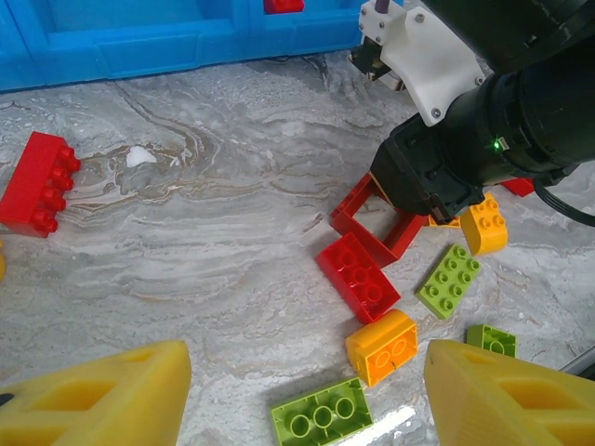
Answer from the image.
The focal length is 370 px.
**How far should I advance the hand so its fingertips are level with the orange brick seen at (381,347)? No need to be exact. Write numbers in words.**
twelve centimetres

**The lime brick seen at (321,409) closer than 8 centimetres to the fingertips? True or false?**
false

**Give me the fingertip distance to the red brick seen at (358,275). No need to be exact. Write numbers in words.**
nineteen centimetres

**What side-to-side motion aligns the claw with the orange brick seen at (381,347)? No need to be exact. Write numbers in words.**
right five centimetres

